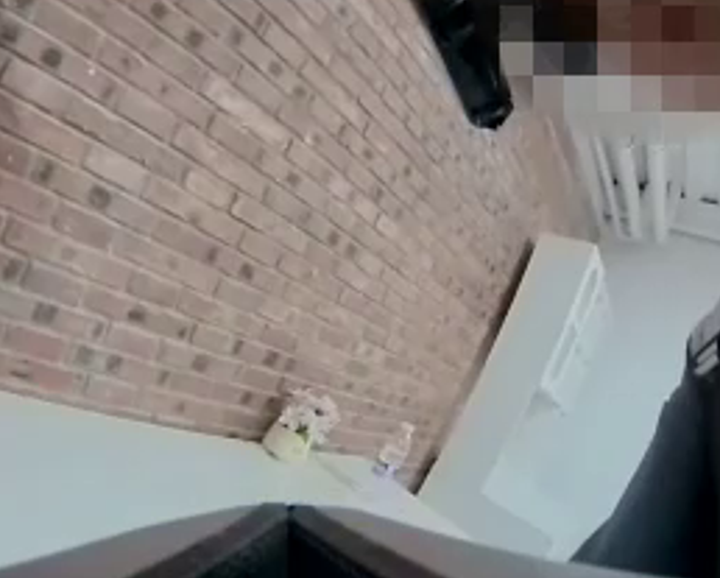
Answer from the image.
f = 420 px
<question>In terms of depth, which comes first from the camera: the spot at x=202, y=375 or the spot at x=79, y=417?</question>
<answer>spot at x=79, y=417</answer>
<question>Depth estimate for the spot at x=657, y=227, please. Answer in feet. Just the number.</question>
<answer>8.8</answer>
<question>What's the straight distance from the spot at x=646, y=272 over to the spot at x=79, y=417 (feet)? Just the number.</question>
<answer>11.0</answer>
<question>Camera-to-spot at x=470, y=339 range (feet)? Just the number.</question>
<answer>6.1</answer>
